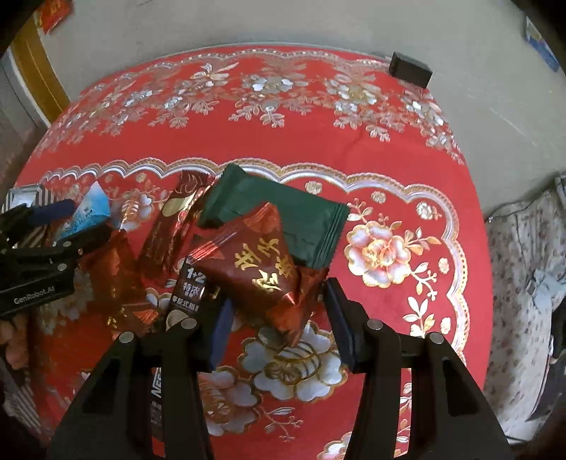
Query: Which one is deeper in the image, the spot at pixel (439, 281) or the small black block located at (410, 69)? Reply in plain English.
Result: Comparing the small black block located at (410, 69) with the spot at pixel (439, 281), the object at greater depth is the small black block located at (410, 69).
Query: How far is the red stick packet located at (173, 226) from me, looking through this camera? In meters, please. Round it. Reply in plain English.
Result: The red stick packet located at (173, 226) has a depth from the camera of 0.13 meters.
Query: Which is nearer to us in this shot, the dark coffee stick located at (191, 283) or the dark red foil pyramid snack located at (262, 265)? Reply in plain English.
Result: In this photo, of the dark coffee stick located at (191, 283) and the dark red foil pyramid snack located at (262, 265), the one closer to the camera is the dark red foil pyramid snack.
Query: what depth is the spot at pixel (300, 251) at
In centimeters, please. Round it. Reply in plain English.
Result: The range from the camera to the spot at pixel (300, 251) is 13 centimeters.
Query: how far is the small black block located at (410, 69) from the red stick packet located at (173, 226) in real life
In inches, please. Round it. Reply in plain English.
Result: The distance of the red stick packet located at (173, 226) from the small black block located at (410, 69) is about 15 inches.
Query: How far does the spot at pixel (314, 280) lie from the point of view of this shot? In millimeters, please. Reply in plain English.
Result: The estimated depth of the spot at pixel (314, 280) from the camera is 107 millimeters.
